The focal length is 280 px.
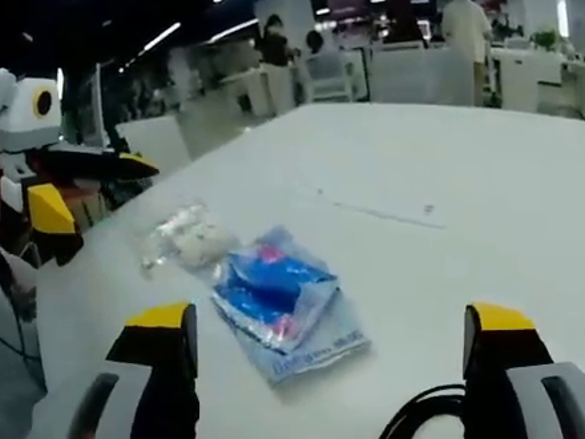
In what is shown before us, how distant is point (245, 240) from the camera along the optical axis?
1.460 feet

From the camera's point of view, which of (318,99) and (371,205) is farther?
(318,99)

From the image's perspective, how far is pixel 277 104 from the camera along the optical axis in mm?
3670

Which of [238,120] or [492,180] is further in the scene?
[238,120]

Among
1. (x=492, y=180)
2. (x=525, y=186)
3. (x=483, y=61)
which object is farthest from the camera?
(x=483, y=61)

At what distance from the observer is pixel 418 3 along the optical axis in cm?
221.1

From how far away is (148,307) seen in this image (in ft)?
1.183

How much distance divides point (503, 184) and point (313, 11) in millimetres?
5511

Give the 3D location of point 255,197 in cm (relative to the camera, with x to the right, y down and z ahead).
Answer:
(-7.3, -4.3, 55.6)

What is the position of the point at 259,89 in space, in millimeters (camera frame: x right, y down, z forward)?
(-542, -1986, 4021)

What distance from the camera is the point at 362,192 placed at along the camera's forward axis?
473mm

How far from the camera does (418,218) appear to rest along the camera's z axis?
37.9 cm

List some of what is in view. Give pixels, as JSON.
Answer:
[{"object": "clear crumpled plastic bag", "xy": [186, 236]}]

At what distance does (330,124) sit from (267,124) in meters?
0.273

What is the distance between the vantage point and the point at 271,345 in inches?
10.17

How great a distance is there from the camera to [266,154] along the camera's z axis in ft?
2.420

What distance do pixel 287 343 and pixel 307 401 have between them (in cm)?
6.1

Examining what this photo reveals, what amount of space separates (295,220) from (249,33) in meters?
5.654
